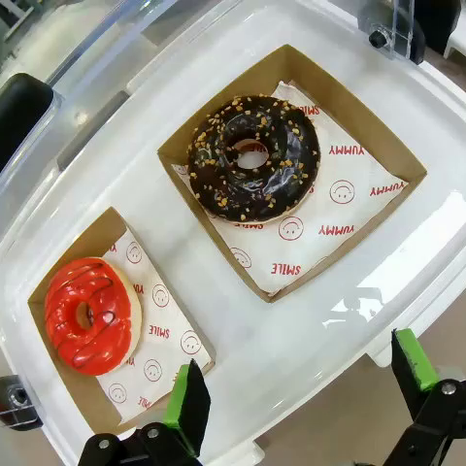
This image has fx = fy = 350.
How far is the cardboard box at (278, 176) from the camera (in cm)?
23.9
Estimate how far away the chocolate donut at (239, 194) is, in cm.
23.3
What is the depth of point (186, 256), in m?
0.258
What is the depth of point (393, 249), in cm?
22.6
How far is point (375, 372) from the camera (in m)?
0.225
